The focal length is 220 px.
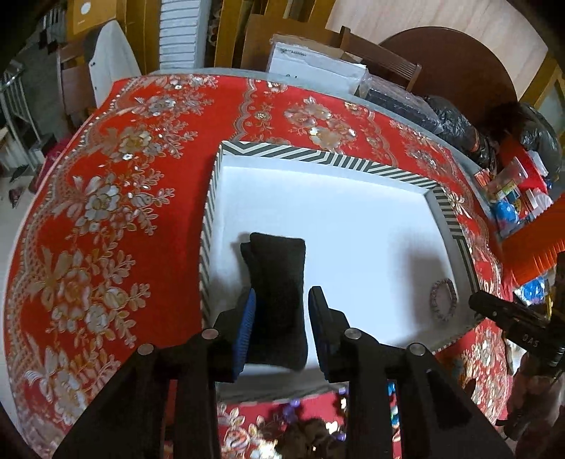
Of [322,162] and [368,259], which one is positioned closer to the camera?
[368,259]

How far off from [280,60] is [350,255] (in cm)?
53.2

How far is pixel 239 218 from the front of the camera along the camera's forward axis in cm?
20.3

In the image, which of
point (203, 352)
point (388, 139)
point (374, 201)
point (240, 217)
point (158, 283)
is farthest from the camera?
point (388, 139)

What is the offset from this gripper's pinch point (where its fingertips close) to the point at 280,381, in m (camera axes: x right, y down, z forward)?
(-0.001, 0.076, 0.011)

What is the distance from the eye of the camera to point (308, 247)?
0.674 feet

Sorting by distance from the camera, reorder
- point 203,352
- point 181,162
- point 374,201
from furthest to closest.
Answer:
point 374,201, point 181,162, point 203,352

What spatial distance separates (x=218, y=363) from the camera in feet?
0.223

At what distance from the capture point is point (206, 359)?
6.5cm

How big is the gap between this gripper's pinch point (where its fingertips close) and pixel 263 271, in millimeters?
31

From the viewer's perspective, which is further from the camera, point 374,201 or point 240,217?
point 374,201

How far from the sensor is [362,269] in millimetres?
209

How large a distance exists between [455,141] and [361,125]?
609 mm

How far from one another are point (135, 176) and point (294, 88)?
1.109ft

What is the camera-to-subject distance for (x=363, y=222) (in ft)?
0.780

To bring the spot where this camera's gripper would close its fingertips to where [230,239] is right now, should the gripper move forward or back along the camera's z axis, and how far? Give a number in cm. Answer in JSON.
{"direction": "forward", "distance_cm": 6.0}

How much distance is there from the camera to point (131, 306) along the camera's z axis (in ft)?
0.471

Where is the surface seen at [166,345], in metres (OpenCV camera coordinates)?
(-0.092, 0.086, 0.139)

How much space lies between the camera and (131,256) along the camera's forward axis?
0.533 ft

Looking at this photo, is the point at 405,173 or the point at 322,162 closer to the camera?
the point at 322,162

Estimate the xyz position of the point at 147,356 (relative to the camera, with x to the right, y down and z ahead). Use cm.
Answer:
(-5.2, 4.5, 6.2)

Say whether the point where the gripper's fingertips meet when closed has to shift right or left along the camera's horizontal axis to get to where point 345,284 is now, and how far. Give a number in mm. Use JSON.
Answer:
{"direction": "right", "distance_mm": 59}

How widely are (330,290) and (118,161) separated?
0.290m

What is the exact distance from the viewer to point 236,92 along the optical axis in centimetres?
32.6

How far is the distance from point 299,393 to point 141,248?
0.178 meters

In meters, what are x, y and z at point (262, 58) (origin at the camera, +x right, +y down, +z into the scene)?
(-0.083, -0.722, 0.655)

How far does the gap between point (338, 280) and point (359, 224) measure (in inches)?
2.96
